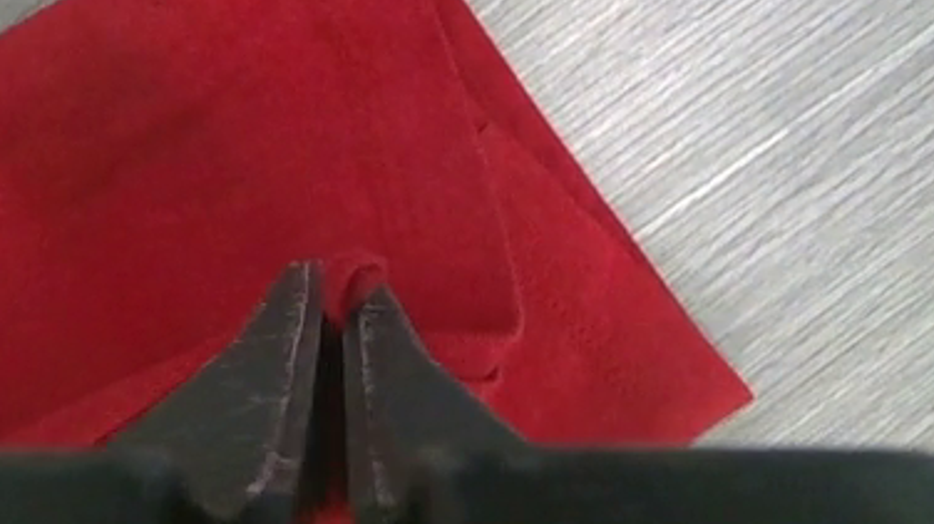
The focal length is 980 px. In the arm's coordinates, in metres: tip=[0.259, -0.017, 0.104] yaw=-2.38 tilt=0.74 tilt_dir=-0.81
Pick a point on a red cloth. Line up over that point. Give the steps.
Red cloth: pixel (43, 234)
Spot straight below the gripper: (336, 209)
Error right in the image ≈ -0.070 m
Error up in the image ≈ -0.007 m
Image right, in the arm's axes = (cos(yaw), sin(yaw)) = (cos(-2.38), sin(-2.38)) = (-0.724, -0.690)
Image up, in the arm's axes = (-sin(yaw), cos(yaw)) = (0.690, -0.724)
Move = error right × image right + error up × image up = -0.070 × (-0.724, -0.690) + (-0.007) × (0.690, -0.724) = (0.046, 0.053) m
Goal = tip + move = (0.259, -0.017) + (0.046, 0.053) = (0.305, 0.036) m
Length of the move = √(0.046² + 0.053²) = 0.070 m
Lined up before the move (within 0.02 m)? 0.070 ≥ 0.02, so no
